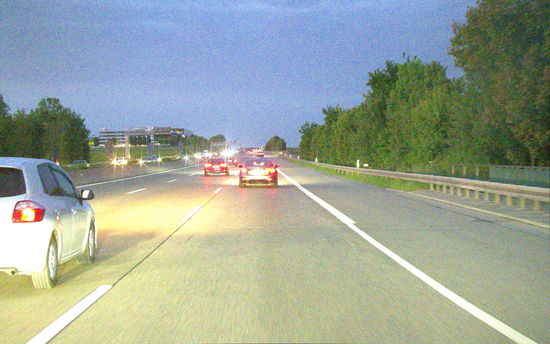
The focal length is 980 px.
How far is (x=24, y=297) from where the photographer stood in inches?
376

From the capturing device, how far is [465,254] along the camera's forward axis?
15.3 m

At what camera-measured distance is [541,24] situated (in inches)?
1529

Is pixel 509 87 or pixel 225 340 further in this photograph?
pixel 509 87

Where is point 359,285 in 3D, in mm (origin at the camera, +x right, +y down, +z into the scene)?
(1019, 1374, 11629)

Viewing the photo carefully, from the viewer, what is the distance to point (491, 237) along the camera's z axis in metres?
18.4

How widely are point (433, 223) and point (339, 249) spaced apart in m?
6.77

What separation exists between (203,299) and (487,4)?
110 ft

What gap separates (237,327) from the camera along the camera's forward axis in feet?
29.0

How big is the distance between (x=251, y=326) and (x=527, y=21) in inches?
1303

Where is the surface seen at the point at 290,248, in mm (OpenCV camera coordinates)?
(286, 1311, 16300)

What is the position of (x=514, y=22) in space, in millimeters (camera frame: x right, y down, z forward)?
(9692, -5842, 39485)

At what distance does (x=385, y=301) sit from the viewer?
10.5 meters

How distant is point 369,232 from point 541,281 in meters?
7.46

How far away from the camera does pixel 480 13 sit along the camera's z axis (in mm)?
40774

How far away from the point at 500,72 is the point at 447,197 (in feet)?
33.6

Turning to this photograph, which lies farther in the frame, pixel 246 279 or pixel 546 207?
pixel 546 207

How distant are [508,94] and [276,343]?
1404 inches

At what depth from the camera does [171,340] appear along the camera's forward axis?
823 cm

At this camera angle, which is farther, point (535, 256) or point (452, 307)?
point (535, 256)

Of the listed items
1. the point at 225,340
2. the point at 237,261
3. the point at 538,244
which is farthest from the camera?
the point at 538,244

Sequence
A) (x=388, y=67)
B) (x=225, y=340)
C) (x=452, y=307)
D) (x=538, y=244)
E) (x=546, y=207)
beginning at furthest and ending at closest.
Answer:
(x=388, y=67) → (x=546, y=207) → (x=538, y=244) → (x=452, y=307) → (x=225, y=340)

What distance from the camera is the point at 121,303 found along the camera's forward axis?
10.2 metres
